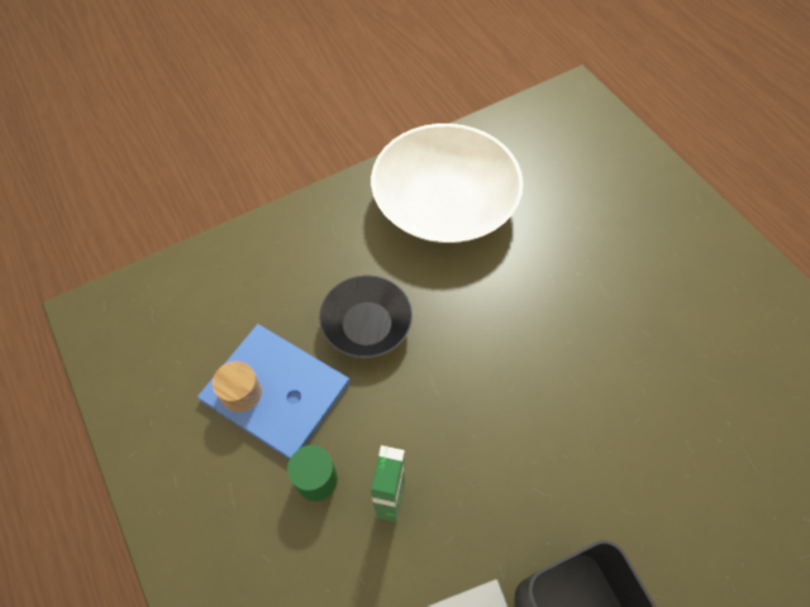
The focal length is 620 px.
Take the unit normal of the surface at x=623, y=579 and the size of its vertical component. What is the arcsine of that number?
about 0 degrees
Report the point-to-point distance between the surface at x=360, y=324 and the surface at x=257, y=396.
about 11.1 centimetres
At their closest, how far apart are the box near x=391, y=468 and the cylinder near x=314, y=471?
about 3.7 centimetres
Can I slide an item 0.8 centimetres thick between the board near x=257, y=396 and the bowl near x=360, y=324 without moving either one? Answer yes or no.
yes
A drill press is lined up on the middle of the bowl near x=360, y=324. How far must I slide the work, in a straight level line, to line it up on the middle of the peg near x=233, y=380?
about 12.5 centimetres
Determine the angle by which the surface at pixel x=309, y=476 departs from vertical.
about 90 degrees
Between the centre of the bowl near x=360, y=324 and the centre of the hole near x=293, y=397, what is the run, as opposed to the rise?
about 9.4 centimetres
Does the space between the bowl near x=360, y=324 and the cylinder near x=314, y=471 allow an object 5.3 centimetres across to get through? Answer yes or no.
yes
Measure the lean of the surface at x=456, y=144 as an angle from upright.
about 38 degrees
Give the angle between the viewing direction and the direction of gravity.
about 29 degrees
